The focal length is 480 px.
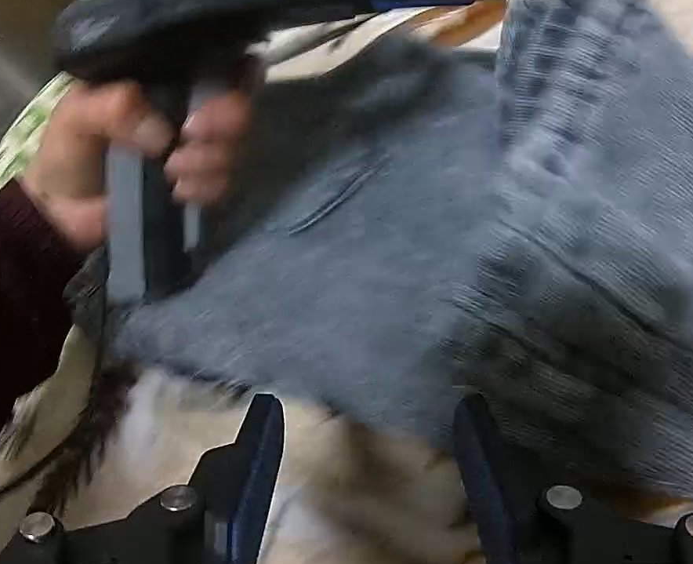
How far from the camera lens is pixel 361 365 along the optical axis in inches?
7.06

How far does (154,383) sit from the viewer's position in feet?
0.873

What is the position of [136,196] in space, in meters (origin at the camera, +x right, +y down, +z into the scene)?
(-0.086, -0.035, 0.181)

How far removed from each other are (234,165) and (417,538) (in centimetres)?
15.8

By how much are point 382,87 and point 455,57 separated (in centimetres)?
4.7

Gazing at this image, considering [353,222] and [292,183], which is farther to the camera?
[292,183]

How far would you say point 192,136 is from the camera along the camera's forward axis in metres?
0.177

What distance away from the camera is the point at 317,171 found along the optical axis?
0.254 meters

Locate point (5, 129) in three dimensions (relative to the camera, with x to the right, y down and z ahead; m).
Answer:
(-0.833, -0.368, 0.911)

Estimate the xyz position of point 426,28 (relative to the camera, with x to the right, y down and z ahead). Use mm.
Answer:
(62, -200, 338)

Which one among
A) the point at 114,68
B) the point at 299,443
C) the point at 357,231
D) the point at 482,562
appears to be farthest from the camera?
the point at 357,231

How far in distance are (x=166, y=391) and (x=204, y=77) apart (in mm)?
172

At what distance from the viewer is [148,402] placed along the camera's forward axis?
26.0cm

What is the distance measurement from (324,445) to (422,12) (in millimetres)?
362

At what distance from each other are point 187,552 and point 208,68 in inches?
6.72

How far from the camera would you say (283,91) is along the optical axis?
32.4 centimetres

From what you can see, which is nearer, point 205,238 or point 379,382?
point 379,382

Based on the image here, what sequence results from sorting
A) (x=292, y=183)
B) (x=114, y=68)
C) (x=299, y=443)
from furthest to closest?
1. (x=292, y=183)
2. (x=299, y=443)
3. (x=114, y=68)

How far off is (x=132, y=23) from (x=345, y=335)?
0.467ft

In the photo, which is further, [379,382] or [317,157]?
[317,157]

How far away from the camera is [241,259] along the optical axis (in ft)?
0.805

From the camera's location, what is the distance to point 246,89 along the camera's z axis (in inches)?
7.15

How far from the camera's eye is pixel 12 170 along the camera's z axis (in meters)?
0.397
